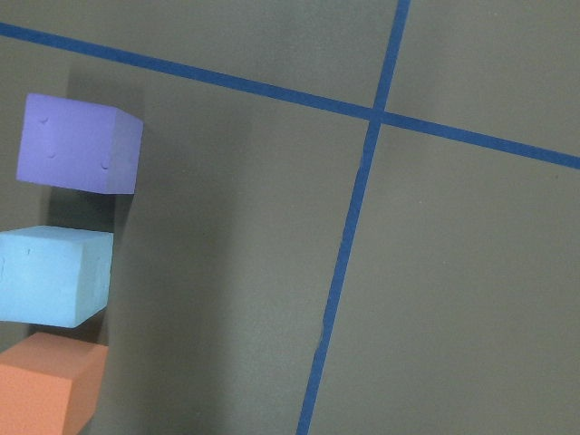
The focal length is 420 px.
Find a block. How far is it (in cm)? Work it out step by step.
Location: (79, 145)
Opposite edges: (73, 188), (87, 102)
Span in pixels = √((87 − 73)² + (188 − 102)²) = 87 px
Physical span ≈ 5.9 cm
Distance = focal length × physical span ÷ span in pixels = 420 × 5.9 ÷ 87 = 28.5 cm
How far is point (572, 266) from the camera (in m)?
0.365
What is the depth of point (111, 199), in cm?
34.7
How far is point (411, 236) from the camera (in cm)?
35.8
